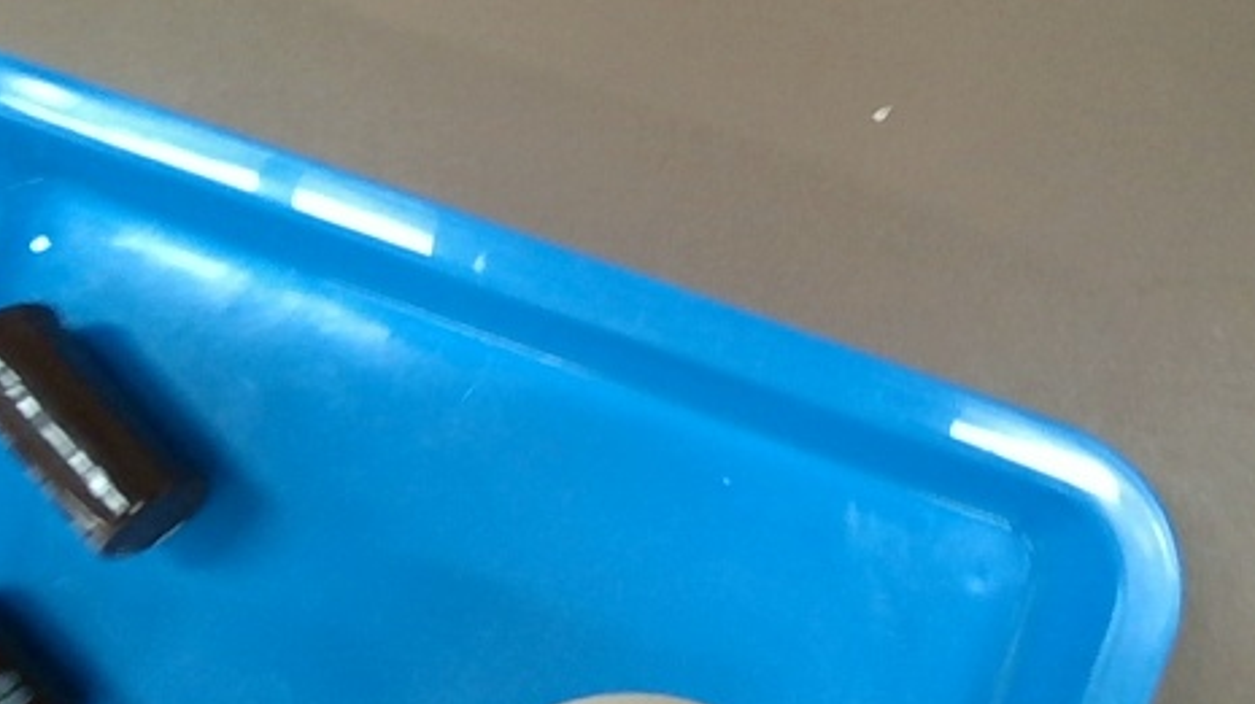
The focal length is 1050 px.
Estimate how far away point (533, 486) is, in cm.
26.0
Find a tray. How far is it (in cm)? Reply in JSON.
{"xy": [519, 476], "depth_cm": 26.0}
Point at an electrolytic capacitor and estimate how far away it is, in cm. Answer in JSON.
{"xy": [22, 370], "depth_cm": 24.9}
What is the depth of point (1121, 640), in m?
0.22
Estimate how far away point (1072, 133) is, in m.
0.25
